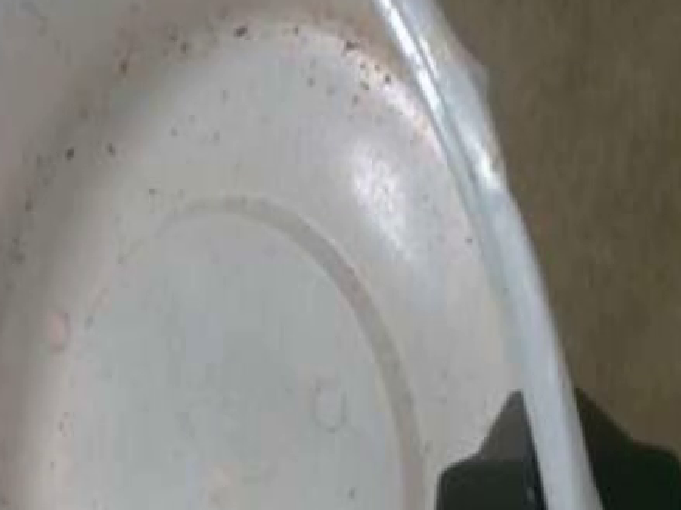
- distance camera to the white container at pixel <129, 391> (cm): 22.2
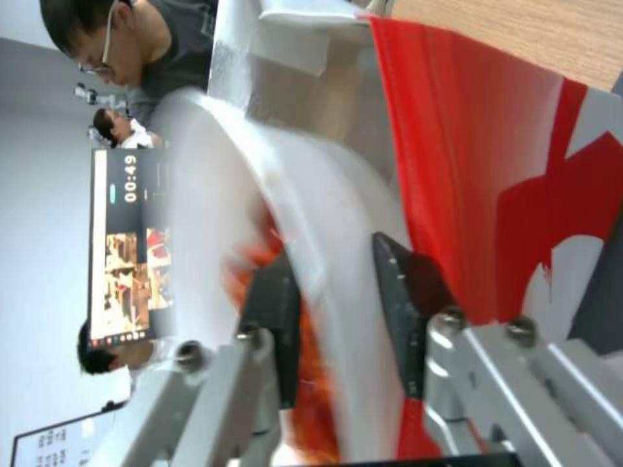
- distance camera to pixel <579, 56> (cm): 29.9
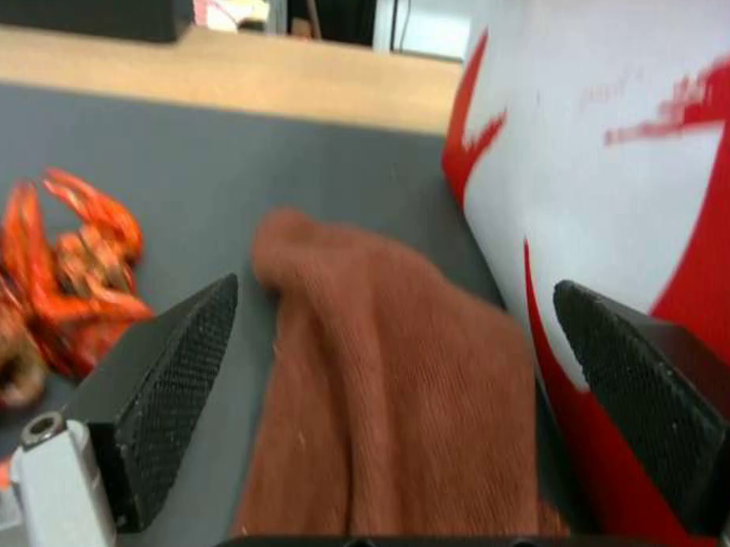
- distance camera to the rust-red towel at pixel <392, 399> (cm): 11.7
